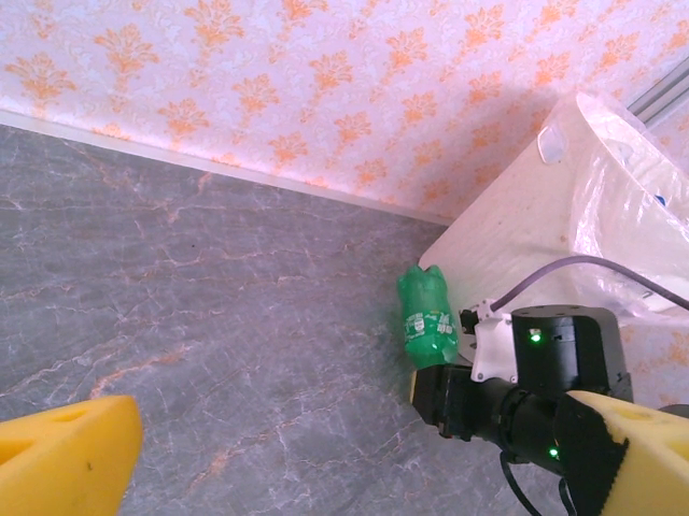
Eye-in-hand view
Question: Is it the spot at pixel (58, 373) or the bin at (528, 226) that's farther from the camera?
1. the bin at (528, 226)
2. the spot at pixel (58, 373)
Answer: 1

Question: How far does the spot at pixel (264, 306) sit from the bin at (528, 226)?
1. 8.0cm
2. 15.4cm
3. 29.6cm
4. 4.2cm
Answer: 3

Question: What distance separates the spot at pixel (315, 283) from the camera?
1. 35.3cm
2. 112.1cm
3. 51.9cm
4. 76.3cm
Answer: 3

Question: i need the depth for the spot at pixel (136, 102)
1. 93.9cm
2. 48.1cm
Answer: 2

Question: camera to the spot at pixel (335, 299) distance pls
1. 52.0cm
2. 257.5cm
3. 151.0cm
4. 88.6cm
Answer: 1

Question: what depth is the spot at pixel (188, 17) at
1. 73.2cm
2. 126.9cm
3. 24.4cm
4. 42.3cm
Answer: 4

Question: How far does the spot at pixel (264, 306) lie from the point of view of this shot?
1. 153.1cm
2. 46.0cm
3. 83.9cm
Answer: 2

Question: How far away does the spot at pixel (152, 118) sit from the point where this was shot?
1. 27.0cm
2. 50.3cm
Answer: 2

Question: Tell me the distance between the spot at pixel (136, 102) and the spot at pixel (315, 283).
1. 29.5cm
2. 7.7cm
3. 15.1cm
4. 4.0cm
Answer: 1

